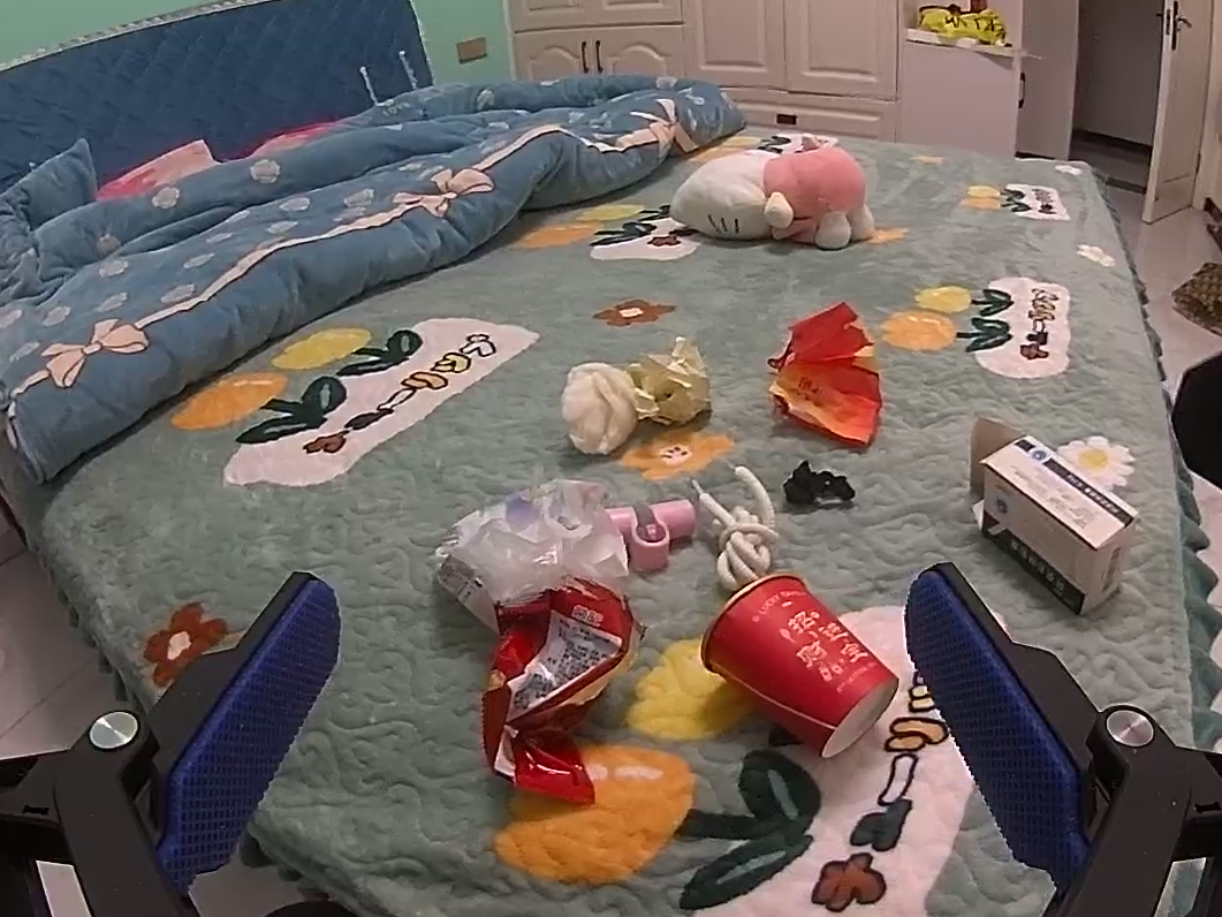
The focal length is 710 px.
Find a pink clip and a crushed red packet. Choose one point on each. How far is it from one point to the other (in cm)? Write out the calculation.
Pink clip: at (657, 529), depth ≈ 44.3 cm
Crushed red packet: at (829, 379), depth ≈ 53.8 cm
Offset across the image ≈ 17.1 cm
Depth offset = 53.8 - 44.3 = 9.5 cm
Straight-line distance = √(offset across the image² + depth offset²) = √(17.1² + 9.5²) = 19.6 cm
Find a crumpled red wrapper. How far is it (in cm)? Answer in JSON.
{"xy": [553, 679], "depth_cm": 32.5}
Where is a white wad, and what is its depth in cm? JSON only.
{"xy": [605, 408], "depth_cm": 54.2}
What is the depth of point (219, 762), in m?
0.069
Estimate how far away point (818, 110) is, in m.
2.238
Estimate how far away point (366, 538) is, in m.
0.464
